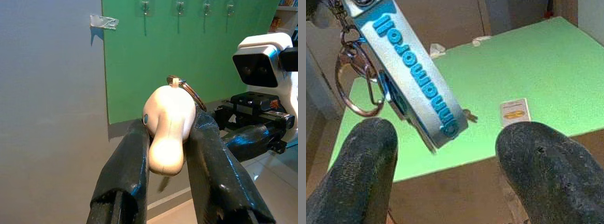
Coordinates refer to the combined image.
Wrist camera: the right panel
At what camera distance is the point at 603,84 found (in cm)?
59.5

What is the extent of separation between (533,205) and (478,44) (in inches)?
31.79

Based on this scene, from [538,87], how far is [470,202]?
10.25 inches

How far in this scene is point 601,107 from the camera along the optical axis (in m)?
0.55

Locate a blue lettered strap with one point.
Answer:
(408,74)

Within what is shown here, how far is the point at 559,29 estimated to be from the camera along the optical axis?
0.81 metres

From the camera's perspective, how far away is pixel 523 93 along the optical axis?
631 millimetres

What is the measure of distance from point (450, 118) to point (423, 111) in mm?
11

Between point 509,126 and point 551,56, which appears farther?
point 551,56

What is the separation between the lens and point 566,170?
7.3cm

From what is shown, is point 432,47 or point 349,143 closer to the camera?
point 349,143

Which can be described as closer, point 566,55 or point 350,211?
point 350,211

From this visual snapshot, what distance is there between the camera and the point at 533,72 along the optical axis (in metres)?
0.68

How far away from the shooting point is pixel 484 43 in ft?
2.81

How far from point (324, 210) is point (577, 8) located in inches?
32.00

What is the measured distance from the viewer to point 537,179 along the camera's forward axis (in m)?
0.08

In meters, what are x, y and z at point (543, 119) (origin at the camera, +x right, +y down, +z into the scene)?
(0.152, 0.013, 0.562)

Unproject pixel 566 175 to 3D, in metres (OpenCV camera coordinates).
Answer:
(0.024, 0.014, 0.072)
